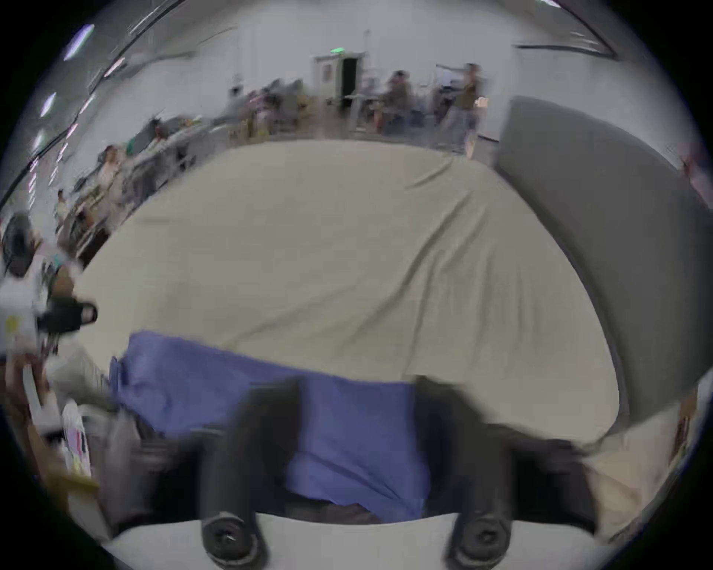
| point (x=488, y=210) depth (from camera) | 60 cm |
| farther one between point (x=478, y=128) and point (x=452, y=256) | point (x=478, y=128) |
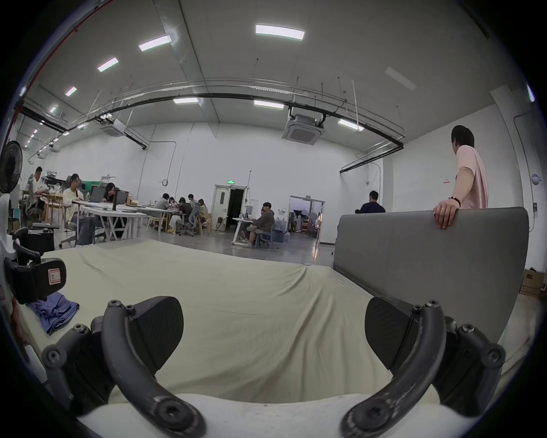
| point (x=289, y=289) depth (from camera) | 85 cm |
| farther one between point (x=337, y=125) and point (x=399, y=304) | point (x=337, y=125) |
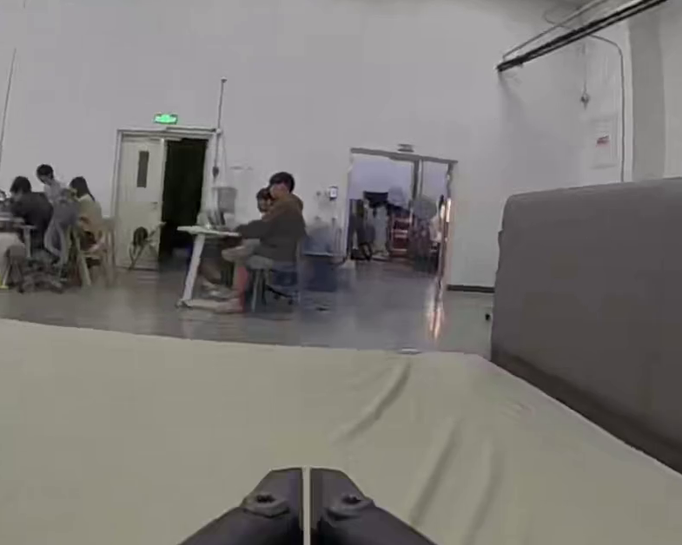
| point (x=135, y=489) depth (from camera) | 57 cm |
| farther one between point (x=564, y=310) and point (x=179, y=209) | point (x=179, y=209) |
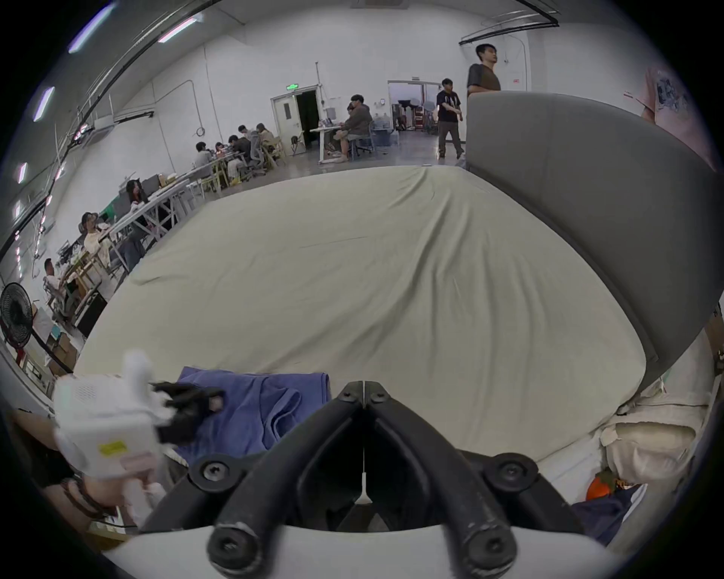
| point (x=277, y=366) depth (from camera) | 32 cm |
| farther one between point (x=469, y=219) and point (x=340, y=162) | point (x=340, y=162) |
